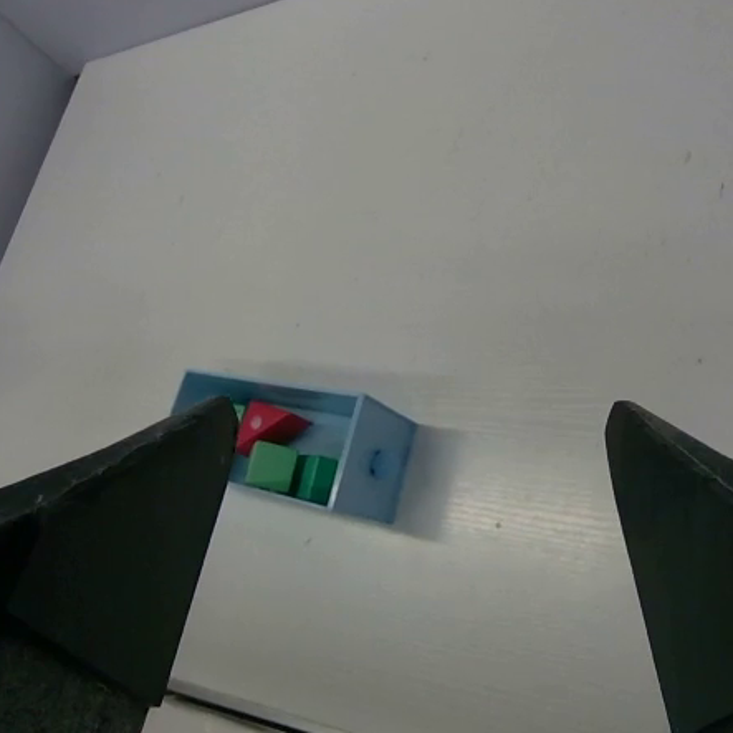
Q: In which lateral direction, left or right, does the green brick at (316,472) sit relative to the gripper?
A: left
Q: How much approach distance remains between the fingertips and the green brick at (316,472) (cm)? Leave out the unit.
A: 12.4
